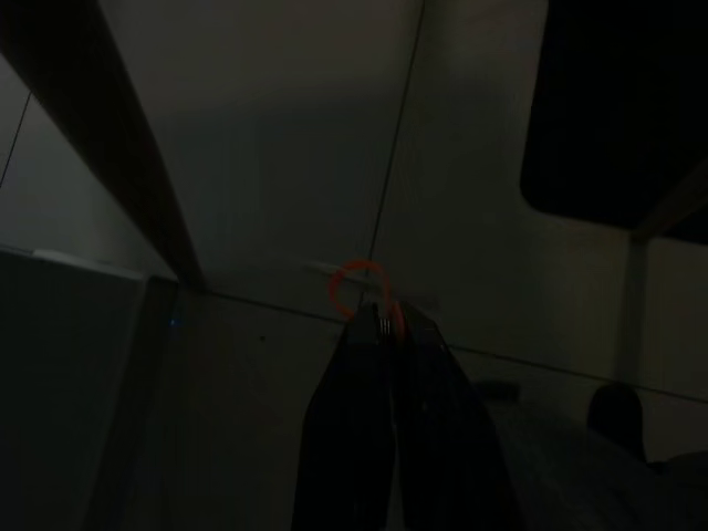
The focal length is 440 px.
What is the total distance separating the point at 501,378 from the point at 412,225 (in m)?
0.260

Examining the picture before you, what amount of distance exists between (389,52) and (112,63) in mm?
578

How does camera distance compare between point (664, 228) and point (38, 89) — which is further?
point (664, 228)

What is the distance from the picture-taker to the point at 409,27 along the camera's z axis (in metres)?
0.725

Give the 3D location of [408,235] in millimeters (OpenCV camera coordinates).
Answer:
(83, -51, 673)

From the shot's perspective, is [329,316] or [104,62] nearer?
[104,62]

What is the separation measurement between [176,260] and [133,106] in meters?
0.249

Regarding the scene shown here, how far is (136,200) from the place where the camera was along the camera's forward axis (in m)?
0.340

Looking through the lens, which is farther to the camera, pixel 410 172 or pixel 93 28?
pixel 410 172

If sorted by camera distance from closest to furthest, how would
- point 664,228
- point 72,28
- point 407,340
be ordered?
1. point 407,340
2. point 72,28
3. point 664,228

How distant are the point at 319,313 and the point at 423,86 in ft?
1.305

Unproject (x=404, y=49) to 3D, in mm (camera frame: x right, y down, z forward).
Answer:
(82, -359, 720)

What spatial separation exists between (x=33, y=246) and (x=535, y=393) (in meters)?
0.770

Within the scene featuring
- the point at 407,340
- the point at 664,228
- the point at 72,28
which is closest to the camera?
the point at 407,340

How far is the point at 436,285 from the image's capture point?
0.661 metres

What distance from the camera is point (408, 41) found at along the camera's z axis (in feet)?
2.367

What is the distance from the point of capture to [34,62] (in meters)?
0.201

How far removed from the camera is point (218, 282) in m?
0.657

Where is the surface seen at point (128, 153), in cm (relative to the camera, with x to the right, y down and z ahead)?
(-14.7, -7.5, 28.7)

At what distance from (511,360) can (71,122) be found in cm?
59.3

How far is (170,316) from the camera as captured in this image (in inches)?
25.53

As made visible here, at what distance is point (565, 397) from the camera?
632mm

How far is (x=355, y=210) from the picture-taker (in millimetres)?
678
